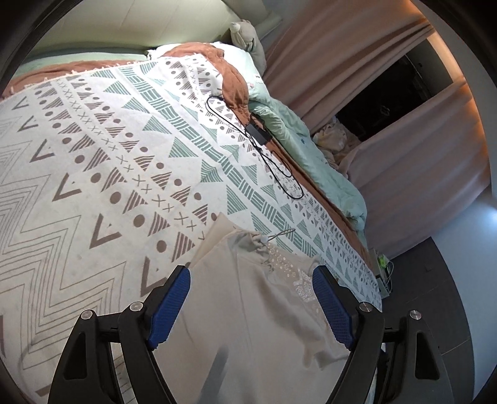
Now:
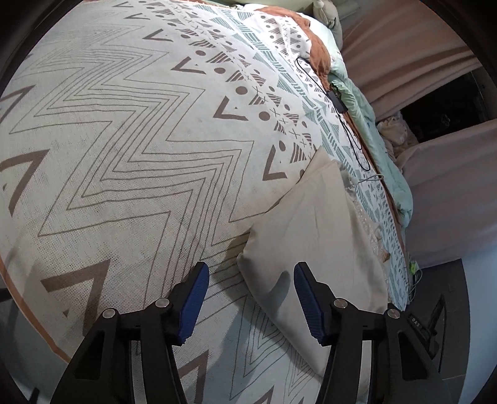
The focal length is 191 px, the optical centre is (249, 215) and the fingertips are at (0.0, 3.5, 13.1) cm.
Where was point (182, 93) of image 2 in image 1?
[62, 230]
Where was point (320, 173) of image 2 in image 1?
[204, 260]
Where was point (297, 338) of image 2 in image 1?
out of view
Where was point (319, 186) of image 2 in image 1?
[203, 275]
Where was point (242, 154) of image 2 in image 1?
[115, 283]
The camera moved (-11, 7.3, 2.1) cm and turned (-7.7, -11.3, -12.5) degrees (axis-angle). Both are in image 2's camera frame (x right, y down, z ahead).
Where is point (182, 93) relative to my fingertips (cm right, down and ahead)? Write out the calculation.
In image 1: (62, 230)
Lens distortion: too large to triangulate
Depth: about 14.8 cm
Right of the camera: about -6.5 cm
Down from the camera: about -11.8 cm
From the fingertips = (right, down, depth) - fingertips = (-6.5, -11.8, 14.8) - (0.0, 3.5, 13.1) = (-6.5, -15.3, 1.7) cm
If I closed now, would that point be between the fingertips? no
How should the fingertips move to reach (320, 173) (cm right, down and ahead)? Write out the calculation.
In image 1: (204, 260)
Lens distortion: too large to triangulate
Depth: about 22.5 cm
Right of the camera: about 8.9 cm
Down from the camera: about -5.4 cm
From the fingertips = (right, down, depth) - fingertips = (8.9, -5.4, 22.5) - (0.0, 3.5, 13.1) = (8.9, -8.9, 9.4) cm
If I closed now, would that point be between the fingertips? no
